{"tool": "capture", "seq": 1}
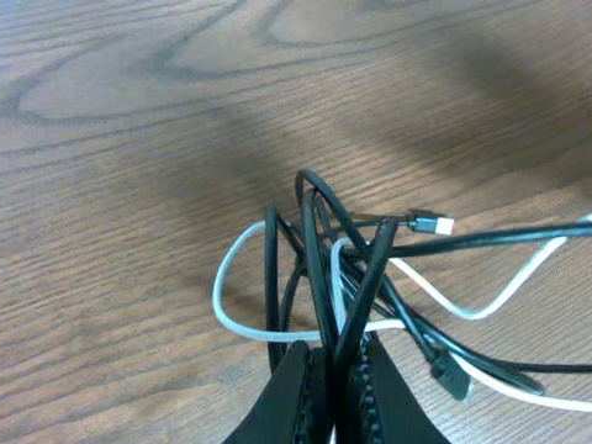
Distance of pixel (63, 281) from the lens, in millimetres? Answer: around 290 millimetres
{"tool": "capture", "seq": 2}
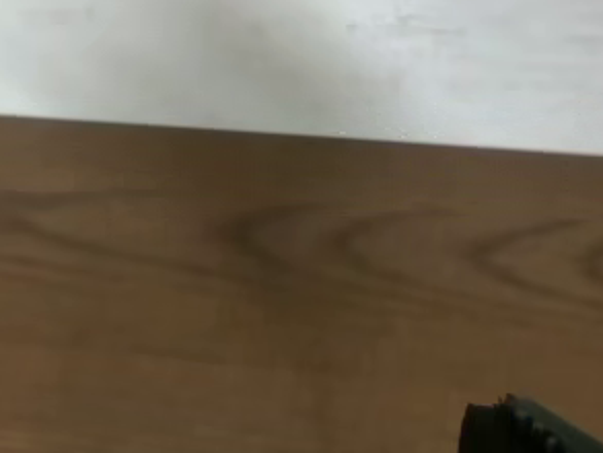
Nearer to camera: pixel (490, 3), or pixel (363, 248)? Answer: pixel (490, 3)
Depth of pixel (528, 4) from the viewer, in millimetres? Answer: around 464 millimetres
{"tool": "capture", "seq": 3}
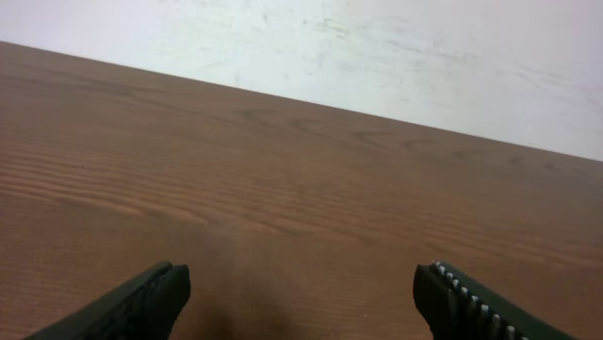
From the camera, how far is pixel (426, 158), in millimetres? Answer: around 533 millimetres
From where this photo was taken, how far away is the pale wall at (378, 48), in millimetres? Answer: around 558 millimetres
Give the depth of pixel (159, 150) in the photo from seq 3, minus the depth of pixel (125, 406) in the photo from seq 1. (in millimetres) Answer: 115 millimetres
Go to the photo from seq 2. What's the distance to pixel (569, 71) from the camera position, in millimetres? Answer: around 525 millimetres
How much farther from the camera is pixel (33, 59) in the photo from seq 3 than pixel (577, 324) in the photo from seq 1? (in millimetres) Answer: 215 millimetres
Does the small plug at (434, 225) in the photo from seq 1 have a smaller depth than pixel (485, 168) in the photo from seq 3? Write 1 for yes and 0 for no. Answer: 1
